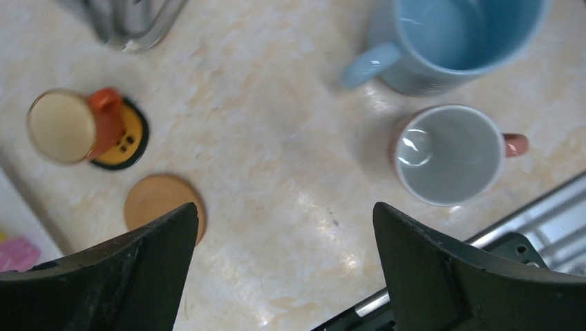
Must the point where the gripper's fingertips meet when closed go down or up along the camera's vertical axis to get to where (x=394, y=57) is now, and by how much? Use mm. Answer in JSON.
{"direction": "up", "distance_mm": 95}

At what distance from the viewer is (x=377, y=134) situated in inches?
11.13

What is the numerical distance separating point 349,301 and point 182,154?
0.753 ft

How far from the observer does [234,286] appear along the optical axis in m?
0.322

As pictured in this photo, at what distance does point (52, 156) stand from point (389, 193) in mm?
308

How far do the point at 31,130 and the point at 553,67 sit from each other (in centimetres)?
45.9

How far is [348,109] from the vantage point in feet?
0.926

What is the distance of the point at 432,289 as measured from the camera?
0.088 meters

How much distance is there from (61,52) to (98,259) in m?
0.329

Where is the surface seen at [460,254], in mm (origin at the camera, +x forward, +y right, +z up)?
(84, 48, -25)

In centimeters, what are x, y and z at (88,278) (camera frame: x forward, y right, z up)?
(6.7, -4.6, -2.5)

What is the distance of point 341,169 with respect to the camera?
0.291 metres

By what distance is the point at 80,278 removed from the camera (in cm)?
6.4

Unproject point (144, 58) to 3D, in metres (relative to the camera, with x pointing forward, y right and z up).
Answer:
(0.297, -0.149, 0.110)

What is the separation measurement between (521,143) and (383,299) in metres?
0.193

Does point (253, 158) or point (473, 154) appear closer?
point (473, 154)

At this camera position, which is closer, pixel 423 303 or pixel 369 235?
pixel 423 303

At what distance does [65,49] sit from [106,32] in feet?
0.179

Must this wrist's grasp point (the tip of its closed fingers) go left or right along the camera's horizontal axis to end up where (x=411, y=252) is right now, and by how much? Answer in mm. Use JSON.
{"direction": "right", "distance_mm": 45}

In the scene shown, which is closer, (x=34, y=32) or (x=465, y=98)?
(x=465, y=98)

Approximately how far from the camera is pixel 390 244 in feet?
0.403

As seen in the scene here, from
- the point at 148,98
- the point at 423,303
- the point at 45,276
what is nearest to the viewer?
the point at 45,276

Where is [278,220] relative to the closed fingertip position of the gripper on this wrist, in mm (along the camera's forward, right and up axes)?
(156, -11, -33)

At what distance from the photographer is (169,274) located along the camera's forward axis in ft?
0.367

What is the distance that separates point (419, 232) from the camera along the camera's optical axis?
10.3cm

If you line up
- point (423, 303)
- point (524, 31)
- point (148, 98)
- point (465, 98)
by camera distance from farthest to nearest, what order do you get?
point (148, 98)
point (465, 98)
point (524, 31)
point (423, 303)

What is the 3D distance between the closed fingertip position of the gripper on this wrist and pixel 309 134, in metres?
0.151
